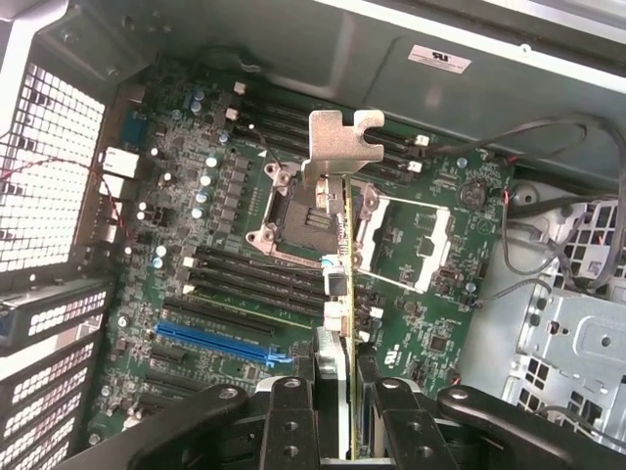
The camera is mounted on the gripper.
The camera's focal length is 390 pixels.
How far away from the viewer does the spot at pixel (94, 277) sit in millimeters?
287mm.
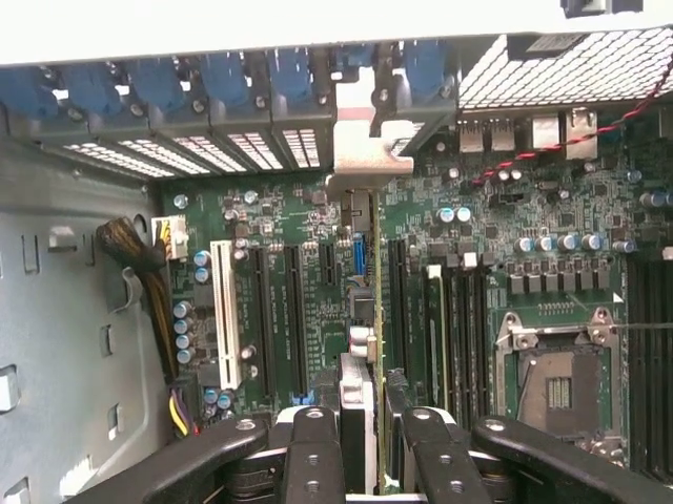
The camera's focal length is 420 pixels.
How far away from the viewer does the spot at pixel (395, 353) sit in millimeters?
247mm.
